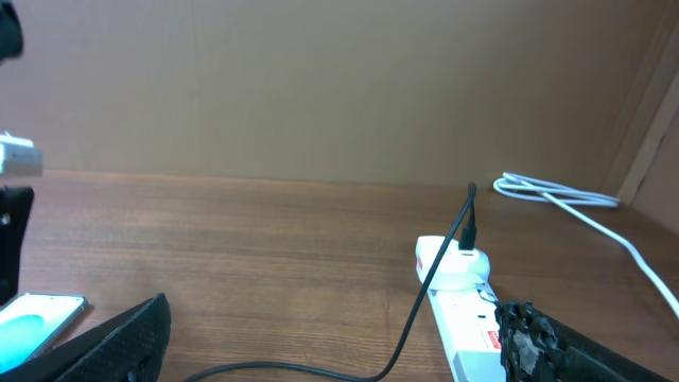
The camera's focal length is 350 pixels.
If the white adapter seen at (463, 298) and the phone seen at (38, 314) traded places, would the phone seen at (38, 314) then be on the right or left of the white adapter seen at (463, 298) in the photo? Right
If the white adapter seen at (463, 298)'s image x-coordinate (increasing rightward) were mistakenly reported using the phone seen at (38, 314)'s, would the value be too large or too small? Too small
